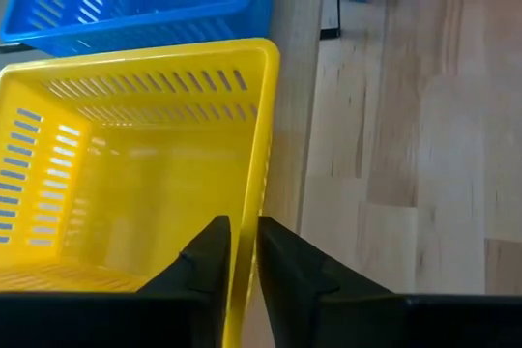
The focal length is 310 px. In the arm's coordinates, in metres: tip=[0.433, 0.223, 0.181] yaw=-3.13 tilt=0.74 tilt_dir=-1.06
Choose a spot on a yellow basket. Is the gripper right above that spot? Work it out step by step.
Yellow basket: at (120, 164)
Going straight down, the gripper lands at: (319, 254)
Error right in the picture ≈ -0.097 m
Error up in the picture ≈ 0.049 m
Picture right, in the arm's axes = (cos(yaw), sin(yaw)) = (cos(-3.13), sin(-3.13)) = (-1.000, -0.012)
Picture up, in the arm's axes = (-sin(yaw), cos(yaw)) = (0.012, -1.000)
Move = error right × picture right + error up × picture up = -0.097 × (-1.000, -0.012) + 0.049 × (0.012, -1.000) = (0.098, -0.048) m
New position = tip + move = (0.433, 0.223) + (0.098, -0.048) = (0.531, 0.175) m
Length of the move = √(0.098² + (-0.048)²) = 0.109 m
Lined up (within 0.02 m)? 0.109 ≥ 0.02, so no
